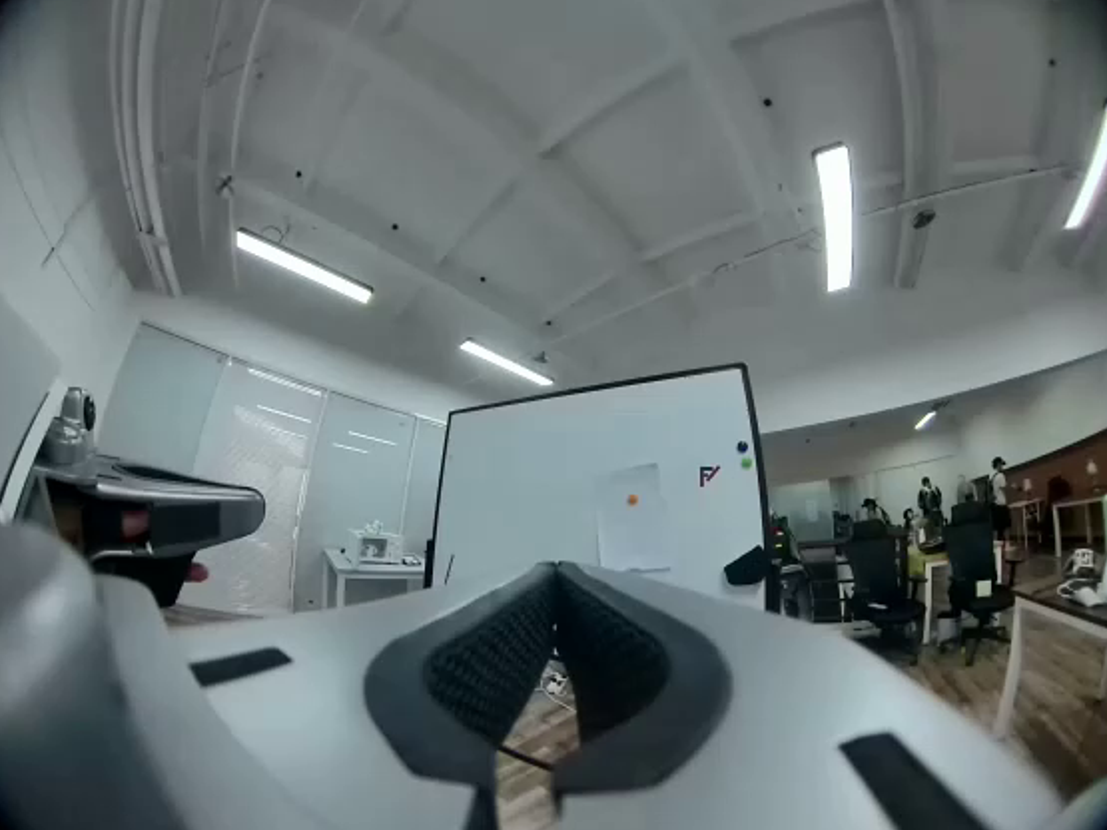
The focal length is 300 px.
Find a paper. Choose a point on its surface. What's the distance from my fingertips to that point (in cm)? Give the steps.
Where the fingertips would meet: pixel (536, 554), depth ≈ 10.7 cm
Paper: pixel (633, 519), depth ≈ 87.9 cm
Forward = object depth − fingertip depth = 87.9 − 10.7 = 77.2 cm
Right of the fingertips ≈ 24.5 cm
Down from the fingertips ≈ 27.4 cm
Distance = √(forward² + right² + down²) = √(77.2² + 24.5² + 27.4²) = 85.5 cm
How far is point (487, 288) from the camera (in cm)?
362.6
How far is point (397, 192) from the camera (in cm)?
230.8
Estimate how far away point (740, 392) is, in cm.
84.7
